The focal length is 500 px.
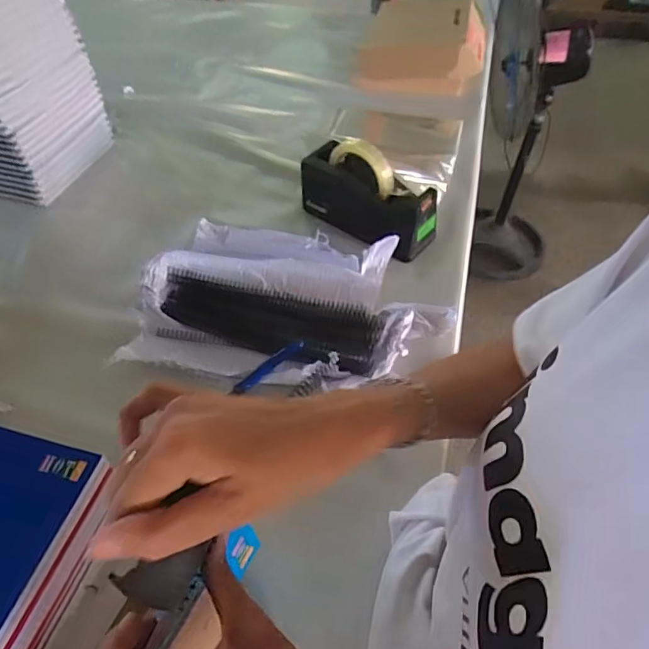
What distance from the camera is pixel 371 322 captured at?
63.0 centimetres

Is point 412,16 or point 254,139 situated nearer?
point 254,139

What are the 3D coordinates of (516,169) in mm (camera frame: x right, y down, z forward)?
(570, -460, 1470)

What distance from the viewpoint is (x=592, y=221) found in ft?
5.715

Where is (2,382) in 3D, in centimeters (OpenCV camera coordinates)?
(-37.0, 6.6, 56.9)

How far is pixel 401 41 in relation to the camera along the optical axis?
3.866 feet

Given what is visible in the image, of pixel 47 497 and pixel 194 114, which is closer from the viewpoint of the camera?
pixel 47 497

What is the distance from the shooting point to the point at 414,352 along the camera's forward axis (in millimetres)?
605

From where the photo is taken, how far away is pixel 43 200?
75.6 cm

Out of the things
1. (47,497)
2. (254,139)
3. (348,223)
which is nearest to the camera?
(47,497)

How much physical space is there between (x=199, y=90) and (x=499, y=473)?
1000mm

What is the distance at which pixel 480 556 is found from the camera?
262 mm

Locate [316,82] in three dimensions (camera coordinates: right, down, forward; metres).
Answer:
(-0.016, -0.489, 1.003)

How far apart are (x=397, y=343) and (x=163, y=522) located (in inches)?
15.76

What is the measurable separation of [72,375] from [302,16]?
3.494ft

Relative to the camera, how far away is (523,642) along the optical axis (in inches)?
8.49

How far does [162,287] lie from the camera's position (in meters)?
0.640

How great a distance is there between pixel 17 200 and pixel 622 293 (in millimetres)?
828

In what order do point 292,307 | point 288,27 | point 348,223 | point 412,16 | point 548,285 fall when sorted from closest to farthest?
point 292,307 → point 348,223 → point 412,16 → point 288,27 → point 548,285

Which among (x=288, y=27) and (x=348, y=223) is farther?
(x=288, y=27)

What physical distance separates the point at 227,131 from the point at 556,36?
2.889ft

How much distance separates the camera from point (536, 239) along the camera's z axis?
1732 millimetres

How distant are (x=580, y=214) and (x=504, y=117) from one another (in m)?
0.695
